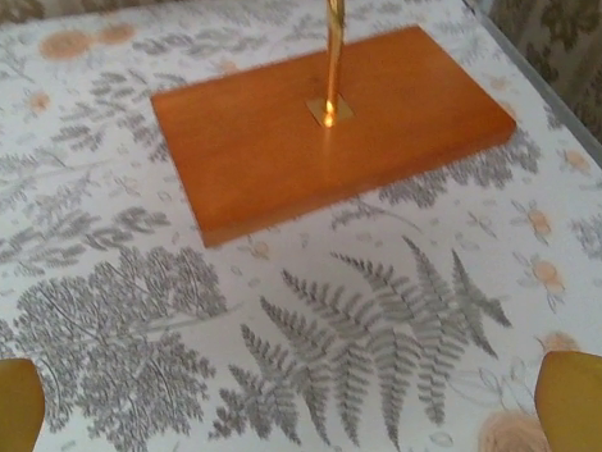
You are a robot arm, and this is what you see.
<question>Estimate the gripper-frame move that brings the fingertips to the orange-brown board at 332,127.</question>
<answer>Move the gripper 0.031 meters to the right, 0.027 meters down and 0.236 meters forward.</answer>
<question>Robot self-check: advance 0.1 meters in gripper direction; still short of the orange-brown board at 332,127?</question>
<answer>Yep.</answer>
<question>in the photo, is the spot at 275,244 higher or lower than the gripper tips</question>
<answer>The spot at 275,244 is higher in the photo.</answer>
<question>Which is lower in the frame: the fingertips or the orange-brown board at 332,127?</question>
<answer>In the frame, the fingertips appear lower than the orange-brown board at 332,127.</answer>
